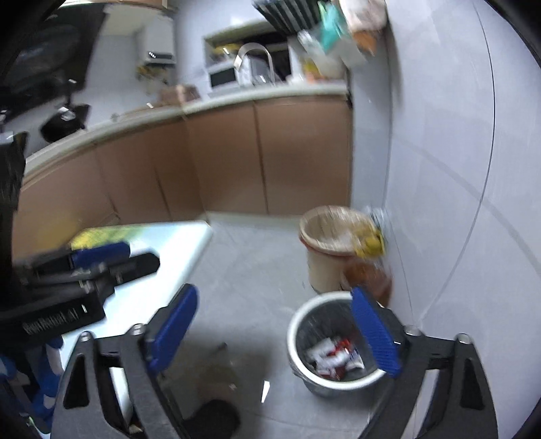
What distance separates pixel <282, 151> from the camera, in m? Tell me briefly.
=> Looks like 0.978 m.
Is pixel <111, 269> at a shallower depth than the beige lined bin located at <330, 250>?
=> yes
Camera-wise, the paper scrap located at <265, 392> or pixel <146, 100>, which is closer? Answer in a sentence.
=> The nearer one is the paper scrap located at <265, 392>.
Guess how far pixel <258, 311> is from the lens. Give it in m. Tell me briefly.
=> About 0.775 m from the camera.
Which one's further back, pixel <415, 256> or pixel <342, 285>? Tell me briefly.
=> Looks like pixel <342, 285>.
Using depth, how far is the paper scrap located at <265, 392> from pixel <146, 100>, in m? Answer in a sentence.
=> It's about 1.963 m.
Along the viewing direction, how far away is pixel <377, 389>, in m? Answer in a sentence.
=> It's roughly 0.422 m from the lens.
